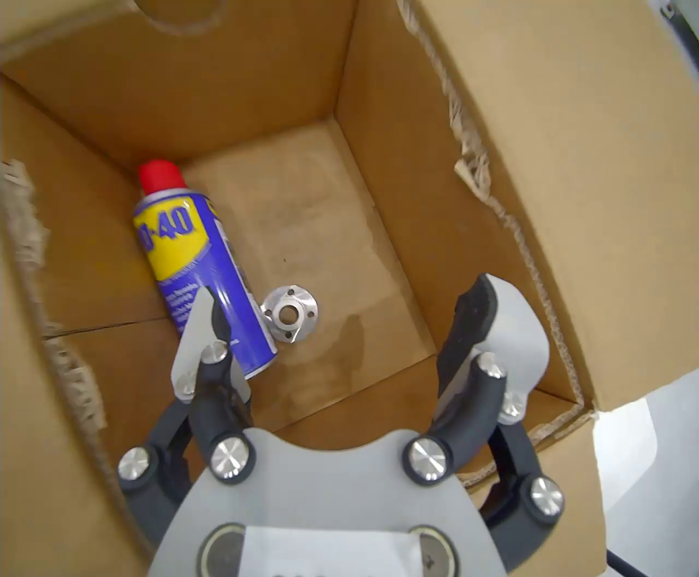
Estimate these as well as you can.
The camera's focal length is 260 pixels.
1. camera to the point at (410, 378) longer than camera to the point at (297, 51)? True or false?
True
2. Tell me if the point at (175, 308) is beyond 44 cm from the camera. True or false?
False
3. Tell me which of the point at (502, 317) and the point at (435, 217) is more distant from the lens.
The point at (435, 217)
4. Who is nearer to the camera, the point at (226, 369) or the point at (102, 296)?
The point at (226, 369)
